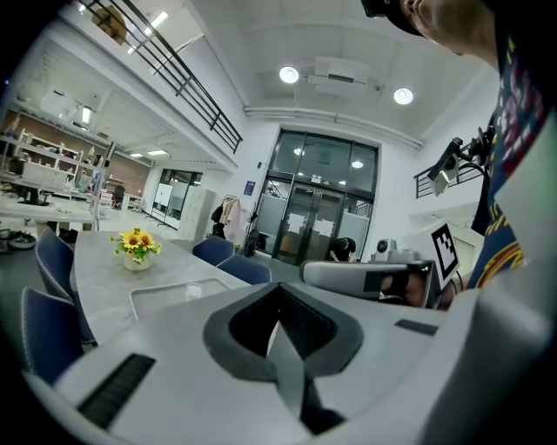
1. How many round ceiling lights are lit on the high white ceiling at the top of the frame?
There are two round lights.
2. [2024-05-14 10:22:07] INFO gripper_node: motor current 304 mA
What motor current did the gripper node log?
The gripper node logged a motor current of 304 mA.
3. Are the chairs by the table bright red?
No, they're dark blue.
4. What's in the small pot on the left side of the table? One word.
Flowers
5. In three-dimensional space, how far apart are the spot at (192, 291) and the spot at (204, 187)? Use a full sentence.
The 3D distance between the spot at (192, 291) and the spot at (204, 187) comes to 16.0 feet.
